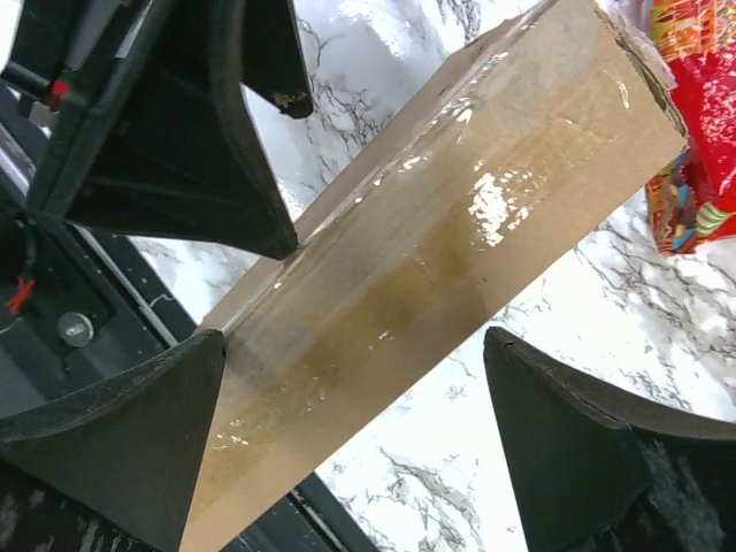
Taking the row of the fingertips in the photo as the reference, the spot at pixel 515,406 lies below it.
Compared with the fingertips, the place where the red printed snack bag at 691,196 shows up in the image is higher.
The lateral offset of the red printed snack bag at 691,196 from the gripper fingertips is 20cm to the right.
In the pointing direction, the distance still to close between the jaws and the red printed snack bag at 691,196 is 13cm.
